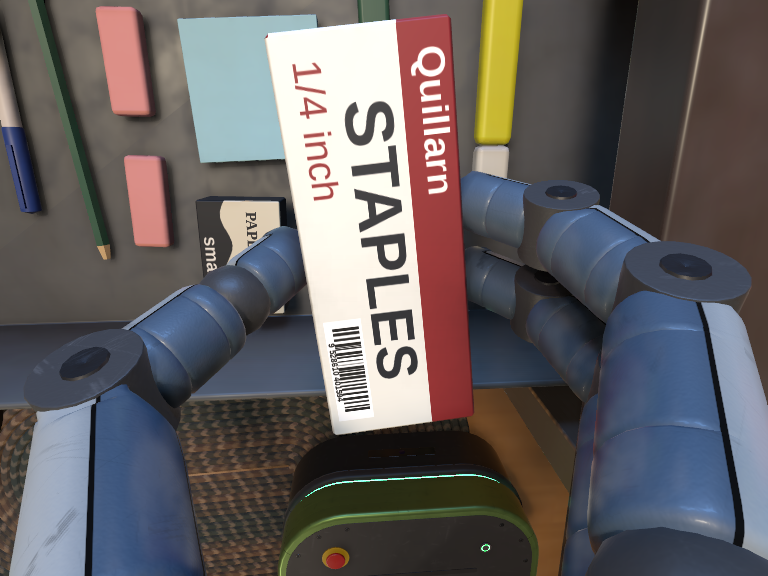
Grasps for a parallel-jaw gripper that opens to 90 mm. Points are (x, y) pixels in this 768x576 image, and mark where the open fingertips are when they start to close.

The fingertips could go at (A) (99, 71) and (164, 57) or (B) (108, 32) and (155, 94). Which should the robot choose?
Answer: A

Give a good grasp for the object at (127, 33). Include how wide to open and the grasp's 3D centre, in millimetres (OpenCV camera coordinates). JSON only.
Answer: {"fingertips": [[92, 63], [170, 64]], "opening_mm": 43, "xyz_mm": [-144, -128, 248]}

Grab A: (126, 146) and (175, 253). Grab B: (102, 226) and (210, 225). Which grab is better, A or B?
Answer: A

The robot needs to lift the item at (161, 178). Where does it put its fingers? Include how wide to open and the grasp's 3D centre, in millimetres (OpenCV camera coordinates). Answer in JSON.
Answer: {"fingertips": [[117, 200], [189, 201]], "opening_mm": 44, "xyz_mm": [-143, -54, 271]}

